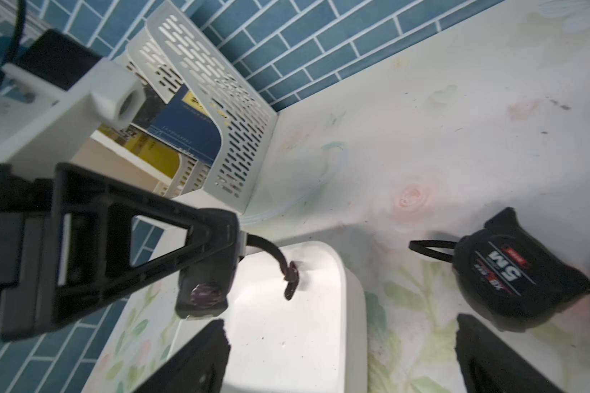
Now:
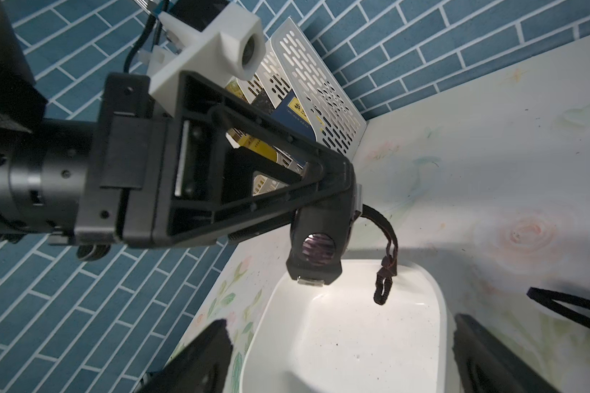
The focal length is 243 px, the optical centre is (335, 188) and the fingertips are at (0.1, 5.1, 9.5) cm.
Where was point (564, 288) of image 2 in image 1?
[435, 236]
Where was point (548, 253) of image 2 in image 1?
[425, 211]
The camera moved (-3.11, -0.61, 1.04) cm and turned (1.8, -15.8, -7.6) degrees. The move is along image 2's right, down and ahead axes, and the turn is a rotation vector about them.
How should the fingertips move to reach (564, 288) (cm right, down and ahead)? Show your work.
In image 1: (435, 236)
Lens distortion: small
Without the rotation = (435, 236) rotated by (-1.8, 15.8, 7.6) degrees = (517, 273)
Shift in x = 517 - 564 = -47 px
Pixels from centre = 517 - 335 = 182 px
Depth = (focal length * move right - pixels from centre * move ahead) / shift = (243 * (-3.11) - 182 * 1.04) / (-47) = (-755.73 - 189.28) / (-47) = -945.01 / (-47) = 20.1 cm
Right of the camera ~ 19.0 cm
Down from the camera ~ 7.7 cm
Offset = (right, down, depth) - fingertips = (19.0, 7.7, 20.1) - (0.1, 5.1, 9.5) = (18.9, 2.6, 10.6) cm
Would the fingertips close on that exact spot? no
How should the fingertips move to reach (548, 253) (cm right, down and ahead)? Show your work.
In image 1: (425, 211)
Lens distortion: small
Without the rotation = (425, 211) rotated by (-1.8, 15.8, 7.6) degrees = (507, 242)
Shift in x = 507 - 548 = -41 px
Pixels from centre = 507 - 335 = 172 px
Depth = (focal length * move right - pixels from centre * move ahead) / shift = (243 * (-3.11) - 172 * 1.04) / (-41) = (-755.73 - 178.88) / (-41) = -934.61 / (-41) = 22.8 cm
Right of the camera ~ 20.0 cm
Down from the camera ~ 5.7 cm
Offset = (right, down, depth) - fingertips = (20.0, 5.7, 22.8) - (0.1, 5.1, 9.5) = (19.9, 0.6, 13.3) cm
Would the fingertips close on that exact spot? no
